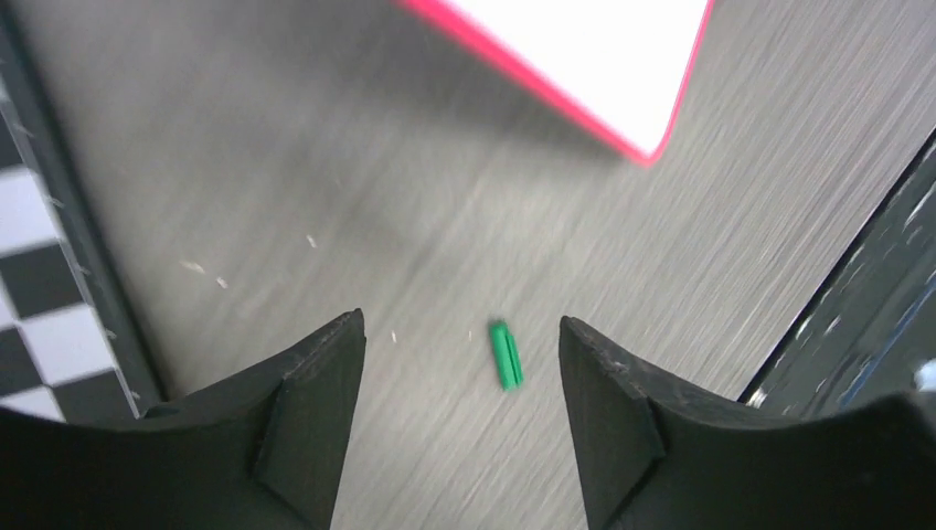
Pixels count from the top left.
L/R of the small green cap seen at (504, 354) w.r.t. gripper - Right
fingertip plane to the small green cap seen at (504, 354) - 64 mm
